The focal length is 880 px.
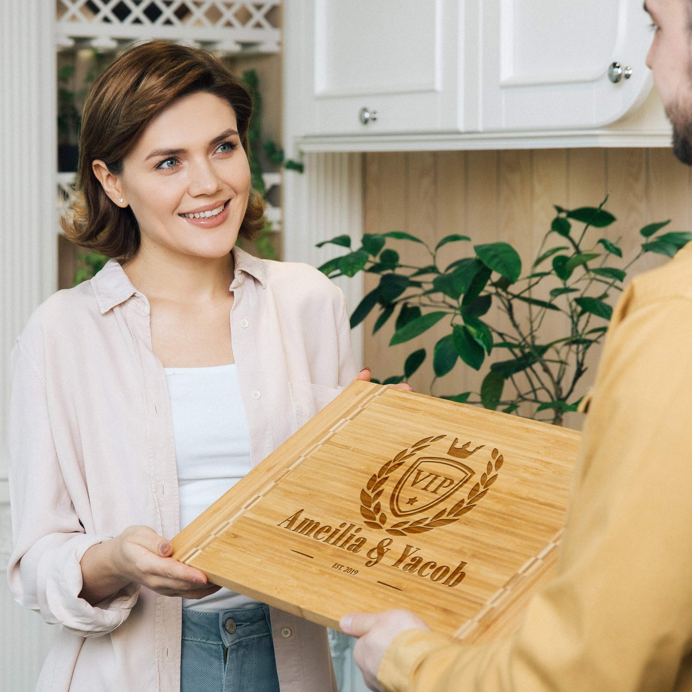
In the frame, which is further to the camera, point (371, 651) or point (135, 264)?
point (135, 264)

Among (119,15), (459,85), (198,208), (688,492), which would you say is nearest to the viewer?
(688,492)

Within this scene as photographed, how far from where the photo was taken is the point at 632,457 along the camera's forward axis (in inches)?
21.3

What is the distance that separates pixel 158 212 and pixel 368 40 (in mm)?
970

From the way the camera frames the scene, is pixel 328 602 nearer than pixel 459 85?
Yes

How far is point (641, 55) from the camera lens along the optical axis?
4.79ft

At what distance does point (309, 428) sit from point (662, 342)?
65 centimetres

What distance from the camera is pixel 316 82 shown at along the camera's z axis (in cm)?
220

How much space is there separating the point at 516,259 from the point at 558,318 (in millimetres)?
507

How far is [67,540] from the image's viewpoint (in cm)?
117

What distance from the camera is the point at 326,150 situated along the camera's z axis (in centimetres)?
219

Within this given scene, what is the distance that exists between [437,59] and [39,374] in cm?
111

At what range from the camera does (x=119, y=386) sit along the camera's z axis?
1267mm

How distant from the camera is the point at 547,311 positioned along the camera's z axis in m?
2.12

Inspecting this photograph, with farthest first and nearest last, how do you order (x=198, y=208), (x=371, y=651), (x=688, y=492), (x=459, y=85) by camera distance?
(x=459, y=85) > (x=198, y=208) > (x=371, y=651) > (x=688, y=492)

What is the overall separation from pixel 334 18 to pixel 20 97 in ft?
2.57

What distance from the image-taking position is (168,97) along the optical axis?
1.26 metres

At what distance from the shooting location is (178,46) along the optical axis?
133 centimetres

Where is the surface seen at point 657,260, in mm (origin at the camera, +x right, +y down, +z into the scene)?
(673, -185, 1894)

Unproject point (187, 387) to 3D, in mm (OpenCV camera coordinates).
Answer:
(-235, 62, 1296)

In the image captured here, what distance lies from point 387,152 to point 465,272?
927 millimetres

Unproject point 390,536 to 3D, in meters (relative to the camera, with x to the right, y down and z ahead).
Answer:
(0.05, 0.20, 0.93)

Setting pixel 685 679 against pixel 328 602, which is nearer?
pixel 685 679
